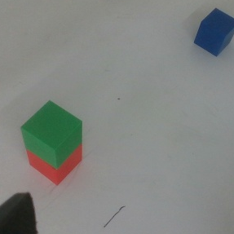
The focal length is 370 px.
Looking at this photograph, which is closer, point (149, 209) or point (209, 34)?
point (149, 209)

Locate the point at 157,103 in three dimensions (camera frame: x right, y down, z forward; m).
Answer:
(0.066, -0.021, 0.591)

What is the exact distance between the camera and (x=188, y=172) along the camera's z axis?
524 millimetres

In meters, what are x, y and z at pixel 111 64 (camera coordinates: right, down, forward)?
(-0.010, -0.091, 0.637)

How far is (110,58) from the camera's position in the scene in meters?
0.644

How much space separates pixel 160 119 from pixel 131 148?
0.070 m

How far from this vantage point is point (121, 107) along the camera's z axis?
1.924ft

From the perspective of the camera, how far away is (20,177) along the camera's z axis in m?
0.517

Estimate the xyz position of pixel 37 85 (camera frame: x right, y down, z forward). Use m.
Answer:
(-0.129, -0.051, 0.609)

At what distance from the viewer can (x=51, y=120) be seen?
43.4cm

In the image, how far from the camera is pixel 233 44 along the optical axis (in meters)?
0.670

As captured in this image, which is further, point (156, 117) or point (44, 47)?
point (44, 47)

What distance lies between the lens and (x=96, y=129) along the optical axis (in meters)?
0.563

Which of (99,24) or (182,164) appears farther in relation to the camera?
(99,24)

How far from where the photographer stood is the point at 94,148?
1.784 ft

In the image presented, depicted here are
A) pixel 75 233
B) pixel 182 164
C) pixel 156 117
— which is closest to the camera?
pixel 75 233

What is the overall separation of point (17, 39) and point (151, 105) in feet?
0.875

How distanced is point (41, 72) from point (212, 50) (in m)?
0.298

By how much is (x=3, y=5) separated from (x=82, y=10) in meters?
0.146

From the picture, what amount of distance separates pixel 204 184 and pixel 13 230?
17.50 inches

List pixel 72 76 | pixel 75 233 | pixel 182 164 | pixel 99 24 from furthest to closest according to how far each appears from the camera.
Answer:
pixel 99 24 → pixel 72 76 → pixel 182 164 → pixel 75 233

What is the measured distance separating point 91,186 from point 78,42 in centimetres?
27.8

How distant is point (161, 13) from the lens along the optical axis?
71.4 cm
